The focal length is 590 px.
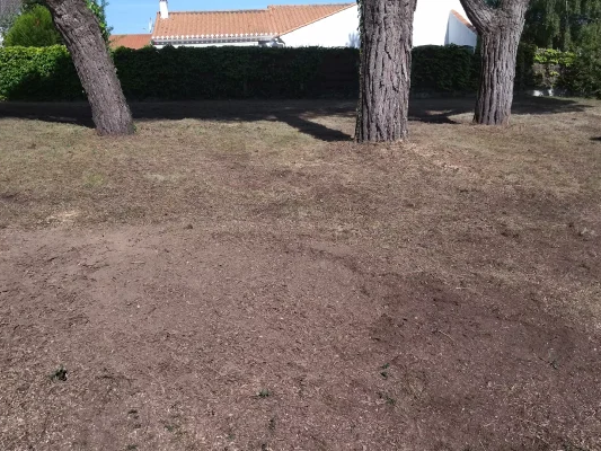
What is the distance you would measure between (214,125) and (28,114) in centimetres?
400

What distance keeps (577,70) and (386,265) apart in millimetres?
14904

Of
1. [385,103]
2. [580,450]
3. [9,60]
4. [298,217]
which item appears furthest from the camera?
[9,60]

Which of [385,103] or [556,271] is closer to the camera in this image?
[556,271]

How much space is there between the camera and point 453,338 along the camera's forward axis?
3.45 metres

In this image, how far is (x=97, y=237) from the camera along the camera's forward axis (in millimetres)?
4777

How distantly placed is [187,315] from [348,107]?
36.8ft

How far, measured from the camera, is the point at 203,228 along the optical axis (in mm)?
5057

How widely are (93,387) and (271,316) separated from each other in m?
1.14

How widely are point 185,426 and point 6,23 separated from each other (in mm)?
28162

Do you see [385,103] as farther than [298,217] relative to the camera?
Yes

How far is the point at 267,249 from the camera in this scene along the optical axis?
4.62 m

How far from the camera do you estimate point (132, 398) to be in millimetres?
2830

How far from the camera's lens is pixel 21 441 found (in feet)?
8.34

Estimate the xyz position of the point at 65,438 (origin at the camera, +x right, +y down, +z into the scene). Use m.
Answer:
(-1.04, 0.94, 2.57)

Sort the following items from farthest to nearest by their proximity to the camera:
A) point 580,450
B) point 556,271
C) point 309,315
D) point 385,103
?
point 385,103 → point 556,271 → point 309,315 → point 580,450

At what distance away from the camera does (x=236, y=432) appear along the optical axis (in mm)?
2652

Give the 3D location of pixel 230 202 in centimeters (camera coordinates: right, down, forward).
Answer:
(-70, -23, 585)

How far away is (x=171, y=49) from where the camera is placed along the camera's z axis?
15.6 meters

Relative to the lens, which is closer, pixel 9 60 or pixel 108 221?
pixel 108 221

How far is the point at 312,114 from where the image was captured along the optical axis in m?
12.5

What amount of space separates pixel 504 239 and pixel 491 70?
611 centimetres

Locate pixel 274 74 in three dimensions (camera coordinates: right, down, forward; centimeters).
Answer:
(-72, -419, 1630)
